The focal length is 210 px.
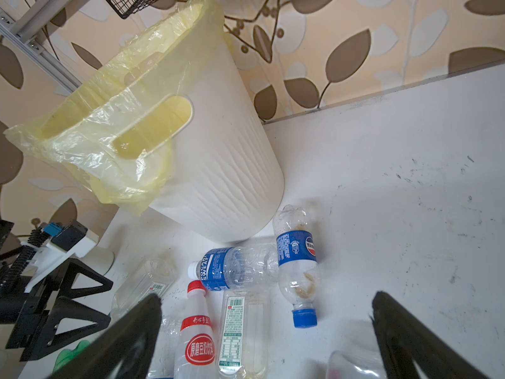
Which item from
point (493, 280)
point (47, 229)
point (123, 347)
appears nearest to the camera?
point (123, 347)

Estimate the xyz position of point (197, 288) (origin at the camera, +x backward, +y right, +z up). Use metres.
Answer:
(-0.381, -0.095, -0.161)

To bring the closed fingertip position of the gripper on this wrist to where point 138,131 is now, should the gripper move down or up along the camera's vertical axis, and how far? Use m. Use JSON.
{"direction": "up", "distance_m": 0.102}

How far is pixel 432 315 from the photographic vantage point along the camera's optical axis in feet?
0.78

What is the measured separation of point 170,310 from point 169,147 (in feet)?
1.06

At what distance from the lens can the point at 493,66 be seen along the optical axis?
36.5 centimetres

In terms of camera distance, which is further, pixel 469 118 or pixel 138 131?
pixel 469 118

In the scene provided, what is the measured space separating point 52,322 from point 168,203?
0.21 m

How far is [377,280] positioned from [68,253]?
1.440ft

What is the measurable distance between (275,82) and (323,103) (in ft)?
0.43

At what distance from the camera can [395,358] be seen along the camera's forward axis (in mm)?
79

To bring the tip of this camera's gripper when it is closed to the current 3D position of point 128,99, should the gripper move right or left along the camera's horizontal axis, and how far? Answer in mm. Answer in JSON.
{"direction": "left", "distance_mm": 116}

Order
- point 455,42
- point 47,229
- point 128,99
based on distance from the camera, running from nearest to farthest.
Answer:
point 128,99, point 47,229, point 455,42

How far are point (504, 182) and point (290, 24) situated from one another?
0.43 m

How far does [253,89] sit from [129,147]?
0.41m

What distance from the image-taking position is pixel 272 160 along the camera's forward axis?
398 mm

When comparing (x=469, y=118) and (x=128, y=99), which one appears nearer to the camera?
(x=128, y=99)

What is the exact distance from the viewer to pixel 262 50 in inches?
18.46

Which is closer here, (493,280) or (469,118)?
(493,280)

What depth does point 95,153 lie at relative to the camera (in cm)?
21.3

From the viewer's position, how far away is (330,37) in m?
0.42

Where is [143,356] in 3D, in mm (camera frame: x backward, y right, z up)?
(-90, -44, -63)

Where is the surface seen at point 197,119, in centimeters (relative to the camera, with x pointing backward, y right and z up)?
(-23.7, -6.0, 7.2)

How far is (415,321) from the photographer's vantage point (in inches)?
2.78

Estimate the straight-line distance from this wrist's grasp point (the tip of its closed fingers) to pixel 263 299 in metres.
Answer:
0.26

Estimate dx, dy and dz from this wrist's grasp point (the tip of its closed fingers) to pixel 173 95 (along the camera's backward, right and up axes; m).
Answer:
(-0.115, -0.083, 0.135)

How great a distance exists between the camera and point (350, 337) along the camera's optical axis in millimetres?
266
